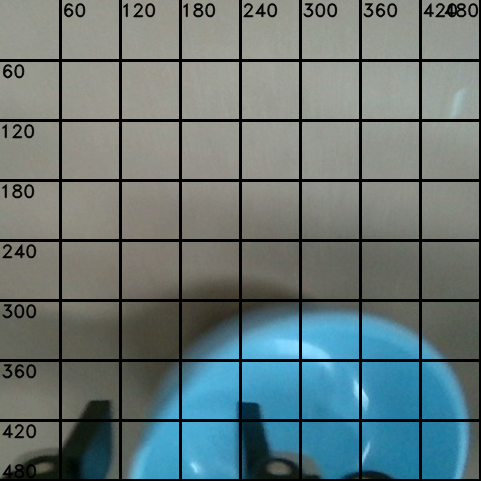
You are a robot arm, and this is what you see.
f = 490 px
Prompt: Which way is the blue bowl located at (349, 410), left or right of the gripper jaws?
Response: right

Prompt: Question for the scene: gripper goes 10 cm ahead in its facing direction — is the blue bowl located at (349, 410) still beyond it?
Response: no

